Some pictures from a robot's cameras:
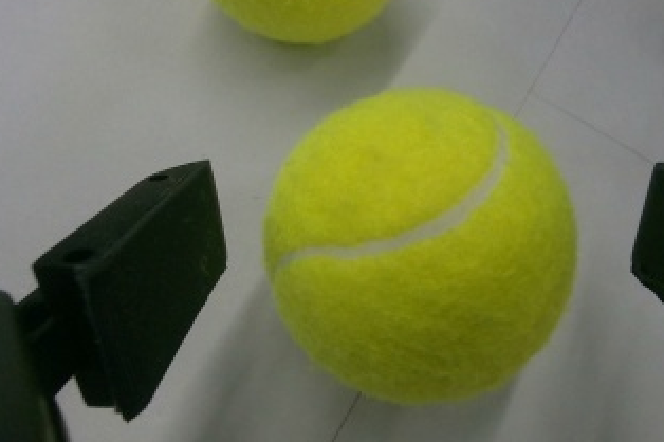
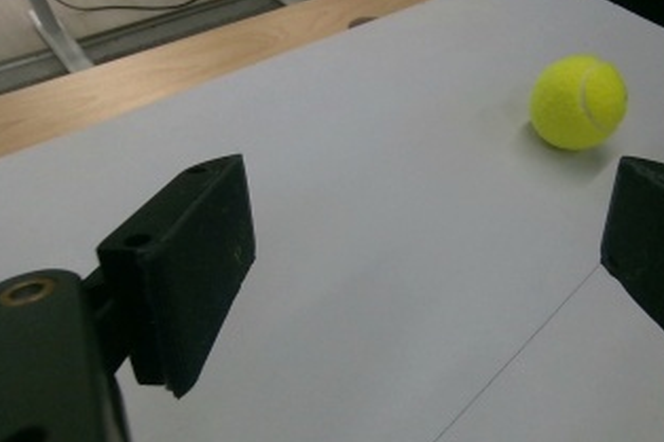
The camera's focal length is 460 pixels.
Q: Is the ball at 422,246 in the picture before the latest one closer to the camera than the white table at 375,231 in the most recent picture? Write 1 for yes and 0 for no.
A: 1
